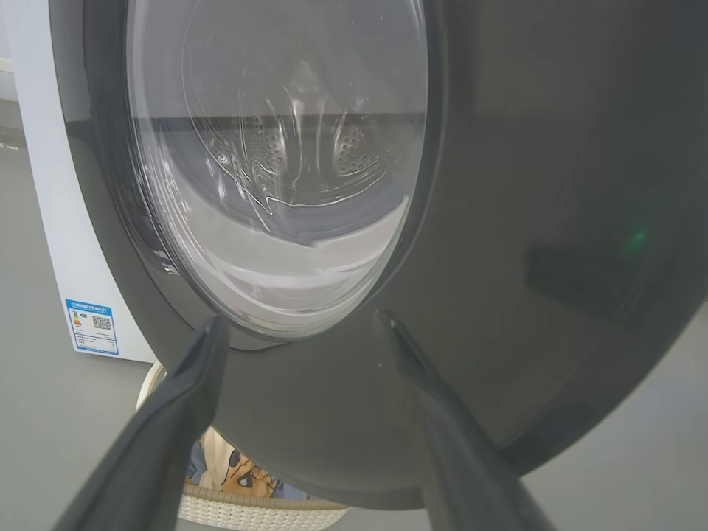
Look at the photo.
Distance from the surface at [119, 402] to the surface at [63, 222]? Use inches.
10.9 inches.

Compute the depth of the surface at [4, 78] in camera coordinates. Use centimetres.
99.7 centimetres.

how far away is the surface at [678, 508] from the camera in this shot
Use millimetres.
655 millimetres.

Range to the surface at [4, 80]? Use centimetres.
100.1 centimetres.

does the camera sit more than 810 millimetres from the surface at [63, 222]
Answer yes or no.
No.

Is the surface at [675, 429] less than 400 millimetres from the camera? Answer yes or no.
No.

